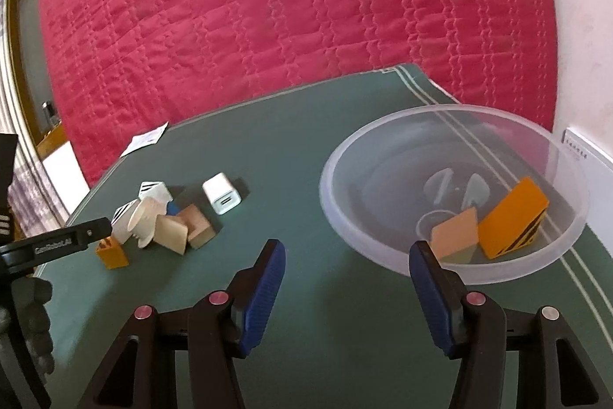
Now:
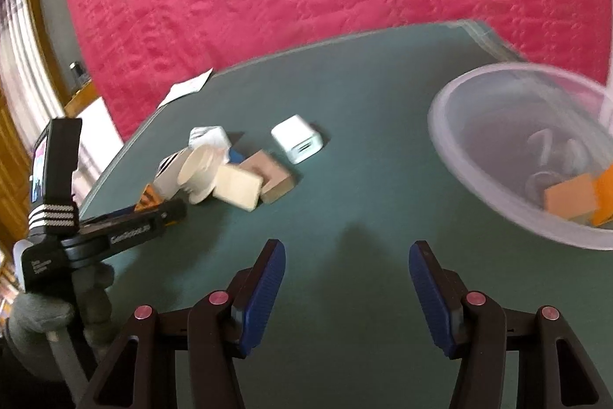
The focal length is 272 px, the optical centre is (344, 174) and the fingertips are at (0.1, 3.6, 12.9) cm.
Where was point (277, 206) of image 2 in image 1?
[203, 251]
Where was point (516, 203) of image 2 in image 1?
[393, 250]
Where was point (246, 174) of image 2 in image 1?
[177, 223]
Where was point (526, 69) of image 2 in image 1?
[449, 110]
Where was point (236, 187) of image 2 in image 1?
[169, 234]
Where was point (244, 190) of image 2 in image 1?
[176, 237]
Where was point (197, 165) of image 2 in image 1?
[142, 215]
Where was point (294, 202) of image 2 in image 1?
[217, 247]
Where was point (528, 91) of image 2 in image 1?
[445, 130]
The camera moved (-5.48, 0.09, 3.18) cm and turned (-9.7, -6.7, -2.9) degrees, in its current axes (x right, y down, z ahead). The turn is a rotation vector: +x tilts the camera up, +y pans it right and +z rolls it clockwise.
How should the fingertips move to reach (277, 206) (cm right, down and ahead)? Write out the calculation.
Same point in image 1: (203, 251)
Lens distortion: too large to triangulate
Depth by eye ≈ 21.3 cm
Right of the camera ≈ -5.4 cm
Down from the camera ≈ 2.6 cm
Offset = (right, down, depth) - fingertips = (-5.4, 2.6, 21.3) - (0.1, 3.6, 12.9) = (-5.5, -1.0, 8.4) cm
Between the fingers? no
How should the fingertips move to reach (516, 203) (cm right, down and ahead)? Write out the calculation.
Same point in image 1: (393, 250)
Lens distortion: too large to triangulate
Depth by eye ≈ 12.0 cm
Right of the camera ≈ 8.9 cm
Down from the camera ≈ 1.5 cm
Offset = (right, down, depth) - fingertips = (8.9, 1.5, 12.0) - (0.1, 3.6, 12.9) = (8.8, -2.1, -0.9) cm
Between the fingers? no
